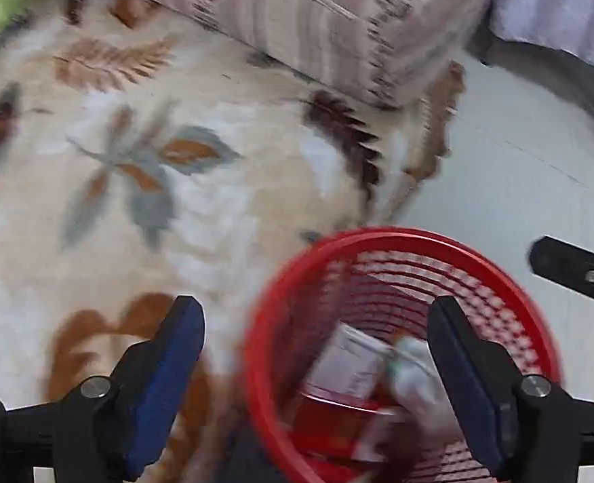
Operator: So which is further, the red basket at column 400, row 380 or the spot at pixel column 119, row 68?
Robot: The spot at pixel column 119, row 68.
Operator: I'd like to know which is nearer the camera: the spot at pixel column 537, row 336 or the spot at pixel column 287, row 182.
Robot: The spot at pixel column 537, row 336.
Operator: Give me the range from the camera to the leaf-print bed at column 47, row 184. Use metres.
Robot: 0.282 m.
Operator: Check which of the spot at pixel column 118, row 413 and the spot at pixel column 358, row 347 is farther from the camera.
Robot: The spot at pixel column 358, row 347.
